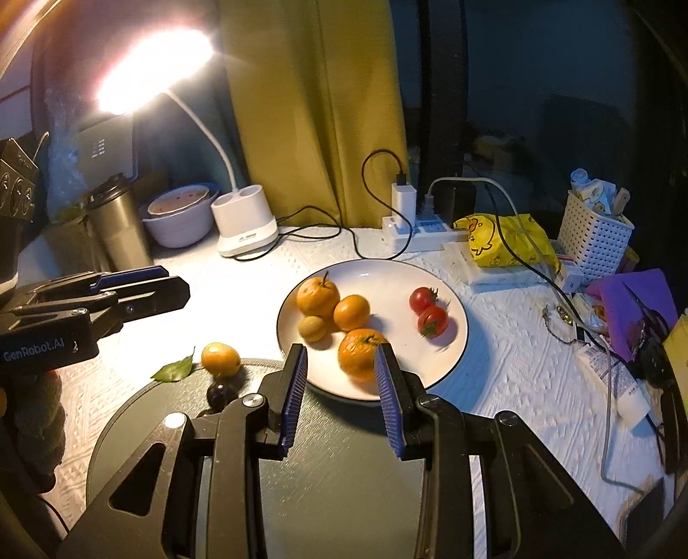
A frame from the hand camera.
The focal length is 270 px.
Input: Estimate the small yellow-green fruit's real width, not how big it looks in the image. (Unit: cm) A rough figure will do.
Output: 3 cm
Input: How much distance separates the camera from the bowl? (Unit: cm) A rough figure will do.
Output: 34 cm
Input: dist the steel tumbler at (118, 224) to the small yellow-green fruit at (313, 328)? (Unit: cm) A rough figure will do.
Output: 32 cm
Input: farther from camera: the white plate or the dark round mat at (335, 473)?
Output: The white plate
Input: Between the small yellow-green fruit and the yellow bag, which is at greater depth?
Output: The yellow bag
